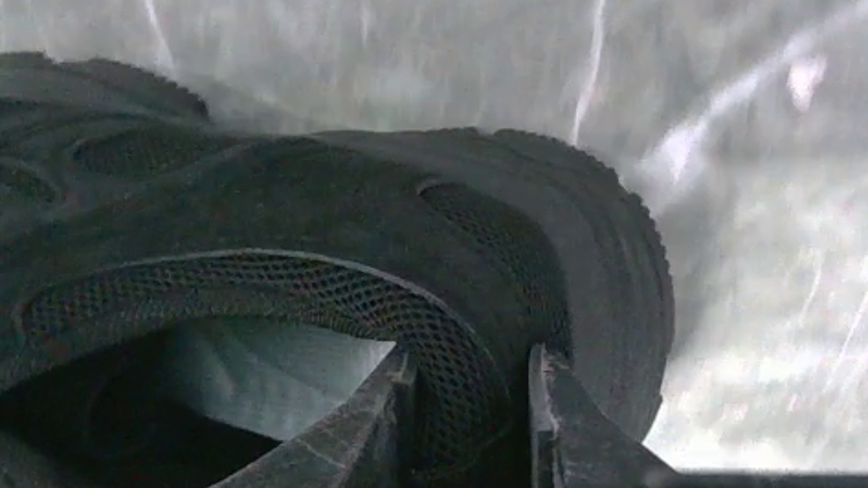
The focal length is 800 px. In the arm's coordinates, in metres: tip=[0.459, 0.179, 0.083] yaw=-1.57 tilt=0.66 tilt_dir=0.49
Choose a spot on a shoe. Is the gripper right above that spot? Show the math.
Shoe: at (457, 243)
Spot straight below the gripper: (482, 365)
Gap right in the picture ≈ -0.006 m
Gap up in the picture ≈ 0.022 m
Picture right, in the arm's axes = (cos(yaw), sin(yaw)) = (cos(-1.57), sin(-1.57)) = (0.001, -1.000)
Picture up, in the arm's axes = (-sin(yaw), cos(yaw)) = (1.000, 0.001)
Move = gap right × picture right + gap up × picture up = -0.006 × (0.001, -1.000) + 0.022 × (1.000, 0.001) = (0.022, 0.006) m
Goal = tip + move = (0.459, 0.179) + (0.022, 0.006) = (0.481, 0.185) m
Length of the move = √(0.022² + 0.006²) = 0.023 m
Lined up (within 0.02 m)? 0.023 ≥ 0.02, so no
